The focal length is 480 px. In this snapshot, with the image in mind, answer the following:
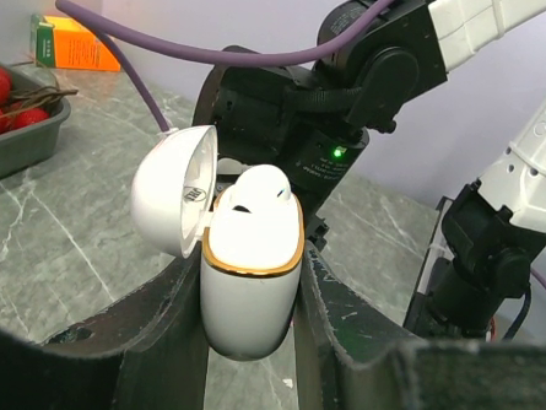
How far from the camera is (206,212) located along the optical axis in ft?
0.405

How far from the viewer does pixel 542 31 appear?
24.38 inches

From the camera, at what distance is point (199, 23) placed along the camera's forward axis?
2.715 ft

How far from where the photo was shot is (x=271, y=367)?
0.413 m

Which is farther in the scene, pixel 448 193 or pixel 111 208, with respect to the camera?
pixel 448 193

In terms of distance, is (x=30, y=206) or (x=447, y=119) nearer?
(x=30, y=206)

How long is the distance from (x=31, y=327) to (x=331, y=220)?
0.377 meters

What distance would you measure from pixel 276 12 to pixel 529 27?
1.210 ft

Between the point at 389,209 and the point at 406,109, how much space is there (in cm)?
16.3

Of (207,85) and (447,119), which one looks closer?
(207,85)

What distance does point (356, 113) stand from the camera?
0.297 m

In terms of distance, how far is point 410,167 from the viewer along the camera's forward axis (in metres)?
0.772

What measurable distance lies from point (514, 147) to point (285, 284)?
15.20 inches

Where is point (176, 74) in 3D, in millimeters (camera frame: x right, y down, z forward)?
(-178, -241, 879)

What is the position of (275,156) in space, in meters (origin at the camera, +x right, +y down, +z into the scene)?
(0.002, -0.033, 0.328)

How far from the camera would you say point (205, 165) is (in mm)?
132

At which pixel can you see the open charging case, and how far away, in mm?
[249,293], 101 mm

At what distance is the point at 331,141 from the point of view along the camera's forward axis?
32.1cm
